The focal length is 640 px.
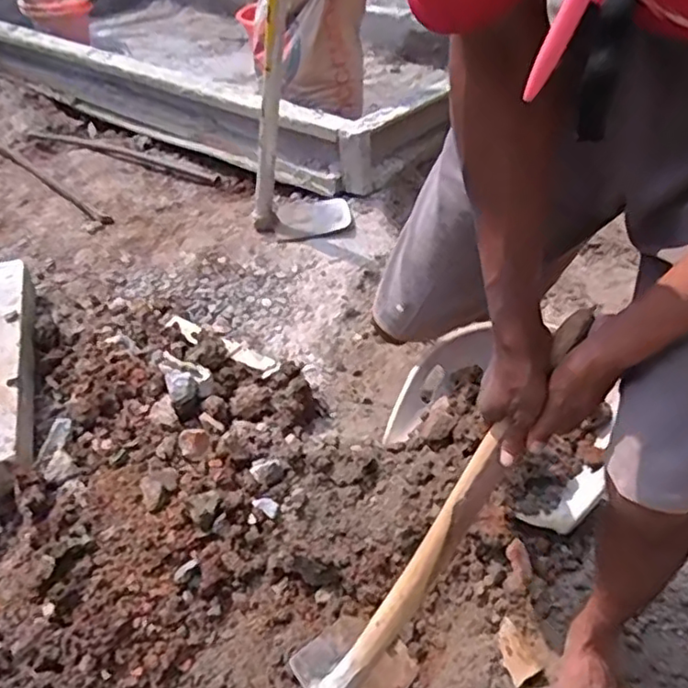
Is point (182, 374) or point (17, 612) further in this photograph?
point (182, 374)

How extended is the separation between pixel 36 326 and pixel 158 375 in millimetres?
348

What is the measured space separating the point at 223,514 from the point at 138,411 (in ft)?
0.949

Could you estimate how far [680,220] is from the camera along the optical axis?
0.569m

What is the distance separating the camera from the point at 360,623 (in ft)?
3.402

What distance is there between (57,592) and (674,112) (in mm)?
1089

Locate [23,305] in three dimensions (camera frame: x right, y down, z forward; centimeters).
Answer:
(-70.7, -8.6, 143.6)

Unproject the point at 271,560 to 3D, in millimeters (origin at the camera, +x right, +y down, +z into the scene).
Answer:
(-124, 372, 1108)

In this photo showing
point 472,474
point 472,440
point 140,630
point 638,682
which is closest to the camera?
point 472,474

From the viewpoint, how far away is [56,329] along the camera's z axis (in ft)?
4.792

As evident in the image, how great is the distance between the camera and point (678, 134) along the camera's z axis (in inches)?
21.45

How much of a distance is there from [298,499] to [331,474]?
0.240ft

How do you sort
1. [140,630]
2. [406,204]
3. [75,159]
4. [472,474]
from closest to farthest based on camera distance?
1. [472,474]
2. [140,630]
3. [406,204]
4. [75,159]

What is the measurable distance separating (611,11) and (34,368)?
4.210 ft

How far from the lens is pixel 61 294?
1.614 metres

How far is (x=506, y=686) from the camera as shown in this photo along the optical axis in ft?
2.868

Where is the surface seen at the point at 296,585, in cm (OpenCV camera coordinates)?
(-8.0, 41.2, 109.5)

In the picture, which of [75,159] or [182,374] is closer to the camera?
[182,374]

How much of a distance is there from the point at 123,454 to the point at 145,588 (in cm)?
26.0

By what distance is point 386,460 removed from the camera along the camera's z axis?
3.832 feet

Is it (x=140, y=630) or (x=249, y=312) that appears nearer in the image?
(x=140, y=630)

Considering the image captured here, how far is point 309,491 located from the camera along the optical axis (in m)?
1.152

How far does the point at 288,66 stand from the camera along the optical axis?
1.795 metres
